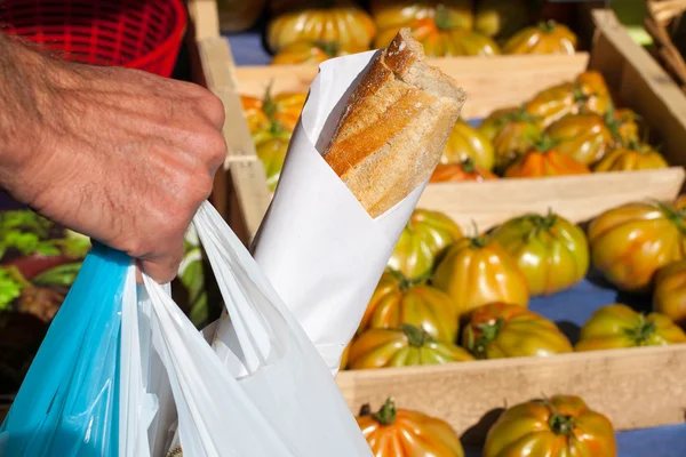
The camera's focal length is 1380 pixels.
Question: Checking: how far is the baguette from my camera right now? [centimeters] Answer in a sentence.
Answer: That's 113 centimeters.

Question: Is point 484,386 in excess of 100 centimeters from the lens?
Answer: yes

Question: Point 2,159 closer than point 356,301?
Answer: yes

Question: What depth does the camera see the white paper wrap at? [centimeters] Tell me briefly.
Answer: Approximately 109 centimeters.

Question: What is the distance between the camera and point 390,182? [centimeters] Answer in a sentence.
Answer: The camera is 112 centimeters from point 390,182.

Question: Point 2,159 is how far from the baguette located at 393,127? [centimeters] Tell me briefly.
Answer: Somewhere around 35 centimeters.

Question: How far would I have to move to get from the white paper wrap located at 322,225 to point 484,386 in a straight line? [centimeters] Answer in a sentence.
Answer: I get 55 centimeters.

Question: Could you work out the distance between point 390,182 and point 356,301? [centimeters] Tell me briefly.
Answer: Roughly 10 centimeters in a straight line.

